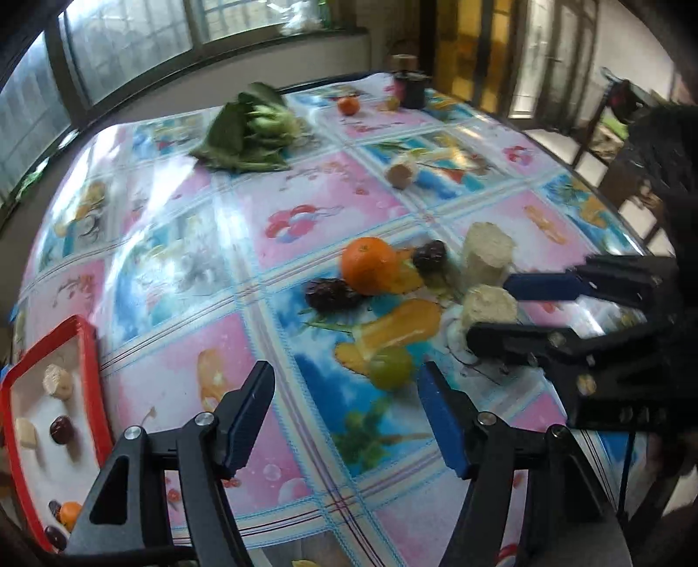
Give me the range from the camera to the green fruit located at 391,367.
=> 13.4 centimeters.
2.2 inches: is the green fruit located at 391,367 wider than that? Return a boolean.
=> False
